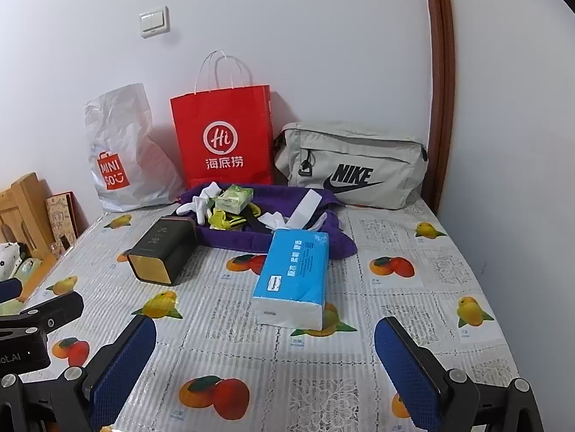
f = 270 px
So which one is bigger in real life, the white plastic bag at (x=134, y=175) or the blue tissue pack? white plastic bag
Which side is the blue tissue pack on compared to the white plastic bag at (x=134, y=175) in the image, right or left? right
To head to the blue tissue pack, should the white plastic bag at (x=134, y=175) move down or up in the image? down
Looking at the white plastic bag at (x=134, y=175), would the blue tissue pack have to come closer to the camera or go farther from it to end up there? farther
